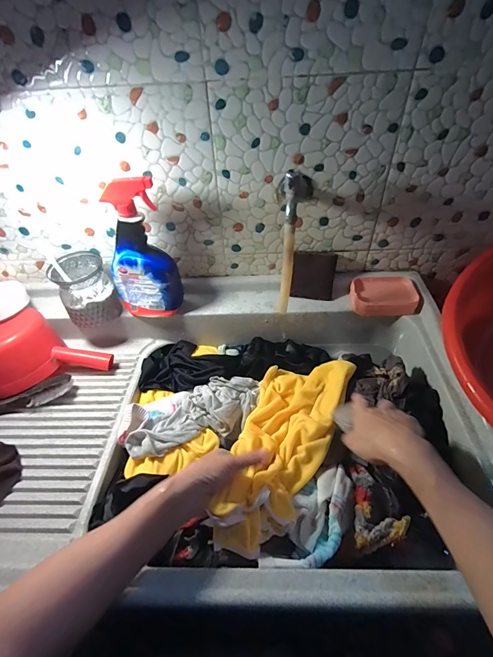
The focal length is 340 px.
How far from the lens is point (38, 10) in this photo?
43.4 centimetres

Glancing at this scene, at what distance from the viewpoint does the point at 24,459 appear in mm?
553

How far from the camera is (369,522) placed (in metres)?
0.458

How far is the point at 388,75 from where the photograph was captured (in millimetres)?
481

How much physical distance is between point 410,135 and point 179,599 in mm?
718

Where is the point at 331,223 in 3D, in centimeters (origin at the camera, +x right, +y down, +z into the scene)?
(16.5, -20.4, 65.4)

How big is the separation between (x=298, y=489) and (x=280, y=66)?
60.8 cm

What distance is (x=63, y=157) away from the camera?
22.82 inches

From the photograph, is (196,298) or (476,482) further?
(196,298)

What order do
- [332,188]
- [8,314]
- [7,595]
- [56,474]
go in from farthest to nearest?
[8,314] > [332,188] > [56,474] > [7,595]

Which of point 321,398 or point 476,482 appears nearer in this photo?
point 476,482

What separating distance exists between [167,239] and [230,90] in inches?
11.51

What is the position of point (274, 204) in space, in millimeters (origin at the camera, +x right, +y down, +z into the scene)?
(53, -232, 627)

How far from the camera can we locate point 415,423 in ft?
1.473

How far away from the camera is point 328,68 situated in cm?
47.7

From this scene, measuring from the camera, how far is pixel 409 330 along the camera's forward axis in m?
0.659

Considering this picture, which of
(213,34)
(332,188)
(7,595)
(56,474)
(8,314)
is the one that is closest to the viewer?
(7,595)

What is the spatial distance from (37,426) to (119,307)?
0.272 meters

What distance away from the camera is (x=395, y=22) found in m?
0.441

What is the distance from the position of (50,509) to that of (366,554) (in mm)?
451

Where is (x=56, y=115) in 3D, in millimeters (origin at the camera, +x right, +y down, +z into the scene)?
(-301, -337, 531)

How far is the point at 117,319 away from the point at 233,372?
0.281m

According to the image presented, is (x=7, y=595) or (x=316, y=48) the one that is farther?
(x=316, y=48)
